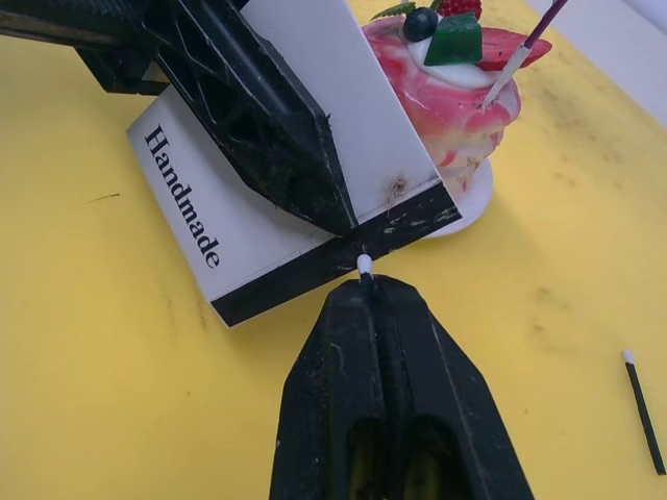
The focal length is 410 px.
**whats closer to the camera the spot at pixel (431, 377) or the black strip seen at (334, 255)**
The spot at pixel (431, 377)

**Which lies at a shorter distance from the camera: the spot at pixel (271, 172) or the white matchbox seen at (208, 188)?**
The spot at pixel (271, 172)

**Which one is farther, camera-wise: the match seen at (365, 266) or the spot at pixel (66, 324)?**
The spot at pixel (66, 324)

